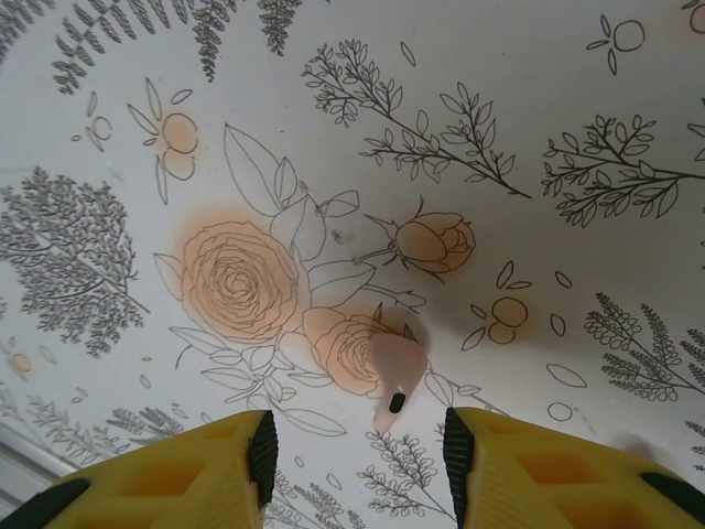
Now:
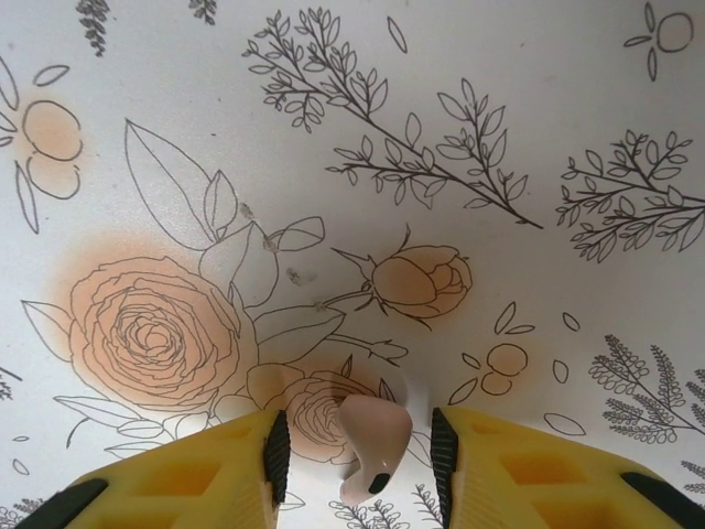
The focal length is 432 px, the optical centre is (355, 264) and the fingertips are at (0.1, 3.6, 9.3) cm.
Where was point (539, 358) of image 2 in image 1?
[537, 312]
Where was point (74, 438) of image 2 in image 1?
[181, 361]
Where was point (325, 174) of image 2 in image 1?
[359, 158]
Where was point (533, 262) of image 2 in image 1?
[525, 227]
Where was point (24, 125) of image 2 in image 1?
[164, 130]
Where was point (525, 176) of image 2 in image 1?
[513, 155]
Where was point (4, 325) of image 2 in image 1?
[142, 271]
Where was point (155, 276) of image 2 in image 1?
[240, 235]
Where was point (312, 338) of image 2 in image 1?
[351, 287]
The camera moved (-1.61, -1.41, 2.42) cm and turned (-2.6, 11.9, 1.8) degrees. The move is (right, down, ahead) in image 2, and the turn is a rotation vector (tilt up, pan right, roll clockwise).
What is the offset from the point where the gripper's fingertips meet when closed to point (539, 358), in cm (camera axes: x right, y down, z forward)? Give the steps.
Match in image 1: (537, 312)
Lens distortion: small
Without the rotation = (537, 312) rotated by (2.6, -11.9, -1.8) degrees = (439, 286)
Disparity in x = 439 - 539 = -100 px
Pixels from centre = 439 - 355 = 84 px
Depth = (focal length * move right - pixels from centre * move ahead) / disparity = (432 * (-1.61) - 84 * 2.42) / (-100) = (-695.52 - 203.28) / (-100) = -898.8 / (-100) = 9.0 cm
Right of the camera = (x - centre x) * depth / focal length = (539 - 355) * 9.0 / 432 = 3.8 cm
Down from the camera = (y - centre y) * depth / focal length = (358 - 264) * 9.0 / 432 = 2.0 cm
Offset = (right, down, depth) - fingertips = (3.8, 2.0, 9.0) - (0.1, 3.6, 9.3) = (3.7, -1.6, -0.3) cm
Between the fingers? maybe
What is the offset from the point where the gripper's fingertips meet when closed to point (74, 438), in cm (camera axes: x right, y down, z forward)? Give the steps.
Match in image 1: (181, 361)
Lens distortion: small
Without the rotation = (181, 361) rotated by (2.6, -11.9, -1.8) degrees = (71, 358)
Disparity in y = 358 - 438 = -80 px
Pixels from centre = 358 - 264 = 94 px
Depth = (focal length * move down - pixels from centre * move ahead) / disparity = (432 * (-1.41) - 94 * 2.42) / (-80) = (-609.12 - 227.48) / (-80) = -836.6 / (-80) = 10.5 cm
Right of the camera: about -7.0 cm
Down from the camera: about 4.3 cm
Offset = (right, down, depth) - fingertips = (-7.0, 4.3, 10.5) - (0.1, 3.6, 9.3) = (-7.1, 0.7, 1.2) cm
Between the fingers? no
